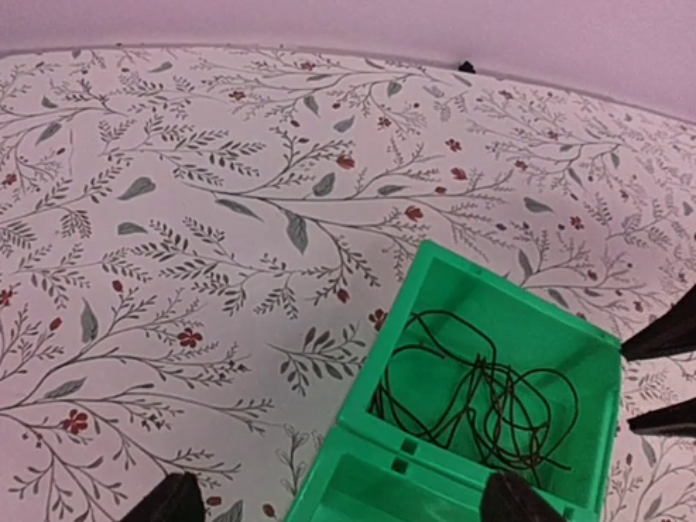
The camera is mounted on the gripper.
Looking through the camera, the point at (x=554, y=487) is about 10 inches away.
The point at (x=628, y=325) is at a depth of 15 inches.
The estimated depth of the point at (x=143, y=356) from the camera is 11 inches.
